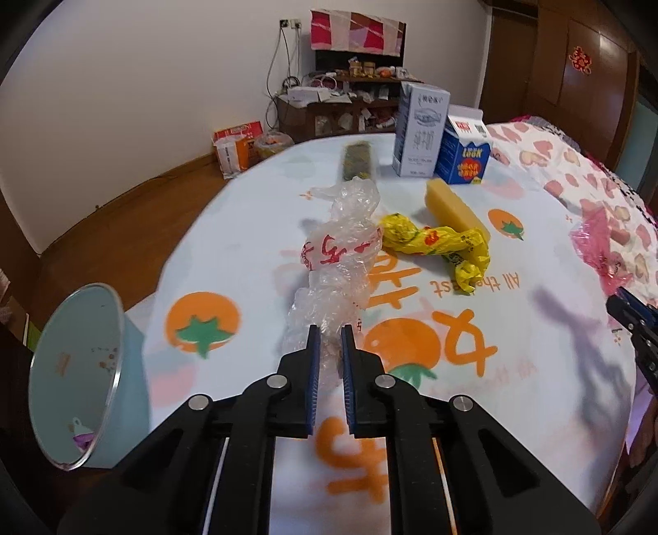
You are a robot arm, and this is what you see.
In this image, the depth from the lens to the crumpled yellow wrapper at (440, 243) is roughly 20.5 cm.
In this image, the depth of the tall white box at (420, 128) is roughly 27.7 cm.
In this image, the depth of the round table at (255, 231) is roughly 24.6 cm.
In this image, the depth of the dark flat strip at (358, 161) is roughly 32.2 cm.
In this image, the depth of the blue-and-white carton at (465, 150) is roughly 28.3 cm.
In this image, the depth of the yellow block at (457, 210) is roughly 23.2 cm.
